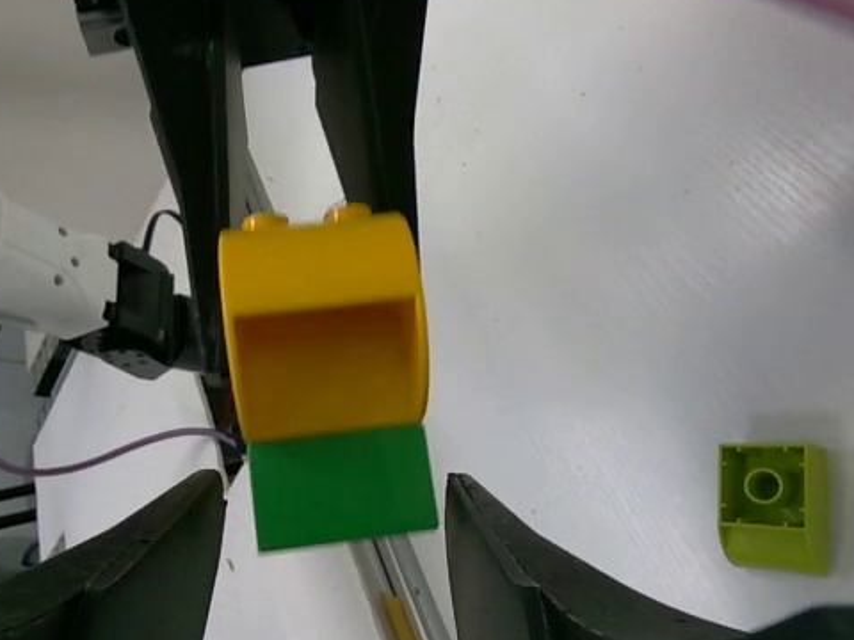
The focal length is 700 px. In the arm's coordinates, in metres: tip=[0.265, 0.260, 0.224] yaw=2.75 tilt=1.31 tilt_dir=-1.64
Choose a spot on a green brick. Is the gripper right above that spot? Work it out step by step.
Green brick: pixel (353, 486)
Going straight down, the gripper lands at: (721, 536)
Offset right in the picture: about 0.026 m (measured in the arm's xy plane; from this camera angle, the point appears left of the landing spot)
Offset up in the picture: about -0.005 m (measured in the arm's xy plane; from this camera angle, the point appears above the landing spot)
Picture right, in the arm's axes = (cos(yaw), sin(yaw)) = (cos(2.75), sin(2.75)) = (-0.924, 0.382)
Picture up, in the arm's axes = (-sin(yaw), cos(yaw)) = (-0.382, -0.924)
Move = offset right * picture right + offset up * picture up = 0.026 * (-0.924, 0.382) + (-0.005) * (-0.382, -0.924) = (-0.022, 0.015) m
New position = tip + move = (0.265, 0.260) + (-0.022, 0.015) = (0.243, 0.275) m
Distance to move = sqrt((-0.022)^2 + 0.015^2) = 0.027 m
Lined up (within 0.02 m)? 0.027 >= 0.02, so no
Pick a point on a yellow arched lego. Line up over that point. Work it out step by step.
Yellow arched lego: pixel (321, 299)
Going straight down, the gripper lands at: (721, 536)
Offset right in the picture: about 0.036 m (measured in the arm's xy plane; from this camera angle, the point appears left of the landing spot)
Offset up in the picture: about 0.022 m
Picture right, in the arm's axes = (cos(yaw), sin(yaw)) = (cos(2.75), sin(2.75)) = (-0.924, 0.382)
Picture up, in the arm's axes = (-sin(yaw), cos(yaw)) = (-0.382, -0.924)
Move = offset right * picture right + offset up * picture up = 0.036 * (-0.924, 0.382) + 0.022 * (-0.382, -0.924) = (-0.042, -0.007) m
New position = tip + move = (0.265, 0.260) + (-0.042, -0.007) = (0.223, 0.253) m
Distance to move = sqrt((-0.042)^2 + (-0.007)^2) = 0.043 m
Lined up before moving (within 0.02 m)? 0.043 >= 0.02, so no
